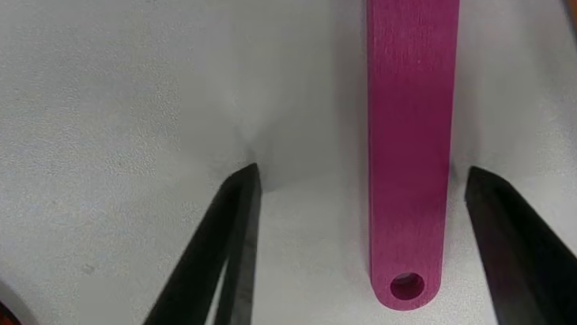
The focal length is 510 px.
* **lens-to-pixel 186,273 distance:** 88 millimeters.
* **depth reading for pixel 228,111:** 119 millimeters.
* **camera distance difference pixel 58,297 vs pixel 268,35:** 28 millimeters.
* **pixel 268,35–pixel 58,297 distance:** 91 millimeters.
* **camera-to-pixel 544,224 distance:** 91 millimeters.
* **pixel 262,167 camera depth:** 124 millimeters.
